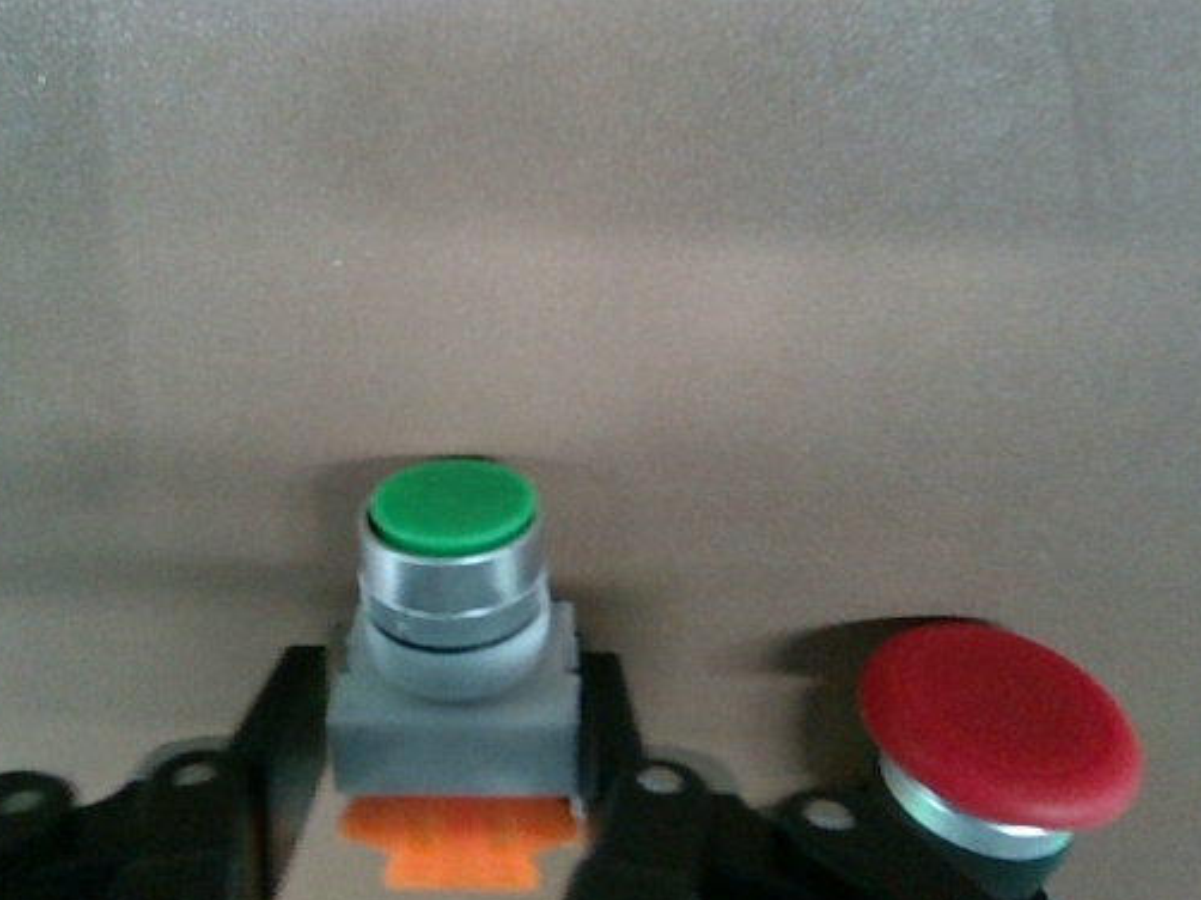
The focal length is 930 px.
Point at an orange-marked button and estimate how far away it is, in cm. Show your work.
Position in the image: (443, 843)
Endpoints: (362, 844), (563, 844)
Size in the image = 563 - 362 = 201 px
Physical size ≈ 3.0 cm
Depth = focal length × physical size / size in the image = 930 × 3.0 / 201 = 13.9 cm
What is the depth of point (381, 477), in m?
0.14
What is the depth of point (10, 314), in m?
0.14
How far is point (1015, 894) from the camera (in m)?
0.14
